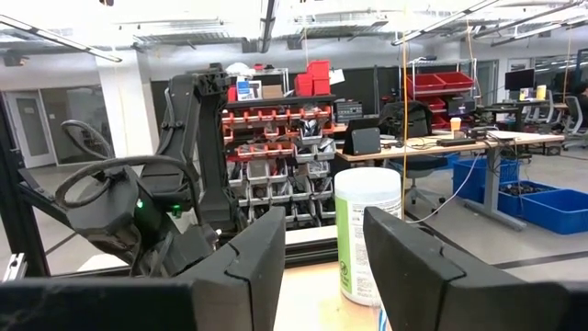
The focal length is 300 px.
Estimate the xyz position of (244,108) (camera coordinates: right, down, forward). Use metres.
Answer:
(-0.362, -0.418, 2.148)

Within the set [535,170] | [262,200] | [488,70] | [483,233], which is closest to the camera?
[262,200]

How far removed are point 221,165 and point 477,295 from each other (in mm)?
557

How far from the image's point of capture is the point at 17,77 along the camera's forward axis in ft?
16.018

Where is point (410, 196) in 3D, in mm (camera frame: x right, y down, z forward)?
(1265, 324, 3250)

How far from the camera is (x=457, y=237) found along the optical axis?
8.030 feet

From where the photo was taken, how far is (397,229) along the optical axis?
0.084 metres

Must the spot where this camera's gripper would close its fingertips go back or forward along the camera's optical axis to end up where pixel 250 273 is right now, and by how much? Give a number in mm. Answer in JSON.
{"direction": "back", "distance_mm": 49}

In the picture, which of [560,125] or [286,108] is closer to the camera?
[286,108]

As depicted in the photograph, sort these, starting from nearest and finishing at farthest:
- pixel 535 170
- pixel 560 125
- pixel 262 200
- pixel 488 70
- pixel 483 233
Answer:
pixel 262 200, pixel 483 233, pixel 535 170, pixel 560 125, pixel 488 70

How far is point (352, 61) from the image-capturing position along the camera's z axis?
5.217 meters

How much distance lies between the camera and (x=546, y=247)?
85.65 inches

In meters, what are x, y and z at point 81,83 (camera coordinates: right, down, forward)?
(-3.702, -1.447, 5.093)

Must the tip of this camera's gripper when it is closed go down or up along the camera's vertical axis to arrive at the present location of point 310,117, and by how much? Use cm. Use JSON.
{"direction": "up", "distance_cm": 37.8}

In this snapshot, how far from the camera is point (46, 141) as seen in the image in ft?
16.780

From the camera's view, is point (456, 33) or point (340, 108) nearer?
point (340, 108)

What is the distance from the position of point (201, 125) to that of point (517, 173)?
3.432 meters

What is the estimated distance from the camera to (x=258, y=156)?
219.5 centimetres

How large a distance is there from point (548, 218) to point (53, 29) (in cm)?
619.9

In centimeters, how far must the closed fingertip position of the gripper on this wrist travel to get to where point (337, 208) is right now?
38.9

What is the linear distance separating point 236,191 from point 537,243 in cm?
232.1

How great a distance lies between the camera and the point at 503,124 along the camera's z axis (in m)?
3.639

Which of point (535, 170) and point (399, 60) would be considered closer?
point (535, 170)

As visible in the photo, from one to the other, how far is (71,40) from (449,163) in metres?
5.425

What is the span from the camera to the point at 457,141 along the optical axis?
7.815ft

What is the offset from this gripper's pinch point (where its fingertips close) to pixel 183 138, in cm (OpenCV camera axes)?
(-16.6, -5.8, 30.4)

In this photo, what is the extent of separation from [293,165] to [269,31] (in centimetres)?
332.5
